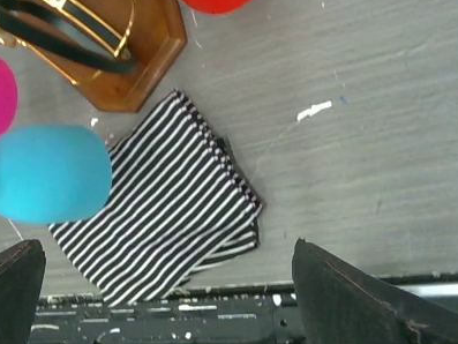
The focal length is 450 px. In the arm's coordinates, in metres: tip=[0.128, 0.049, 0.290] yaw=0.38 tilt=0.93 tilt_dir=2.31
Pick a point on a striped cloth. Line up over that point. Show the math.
Striped cloth: pixel (180, 212)
Spot straight below the gripper: (308, 207)
Offset right in the image ≈ -0.119 m
Offset up in the image ≈ -0.006 m
Image right, in the arm's axes = (cos(yaw), sin(yaw)) = (cos(0.38), sin(0.38)) = (0.929, 0.371)
Image up, in the arm's axes = (-sin(yaw), cos(yaw)) = (-0.371, 0.929)
Move = offset right · image right + offset up · image up = -0.119 · (0.929, 0.371) + (-0.006) · (-0.371, 0.929) = (-0.108, -0.050) m
Goal = tip + move = (0.128, 0.049) + (-0.108, -0.050) = (0.020, -0.001) m
Distance to move = √((-0.108)² + (-0.050)²) = 0.119 m
Lined up to begin with (within 0.02 m)? 0.119 ≥ 0.02, so no
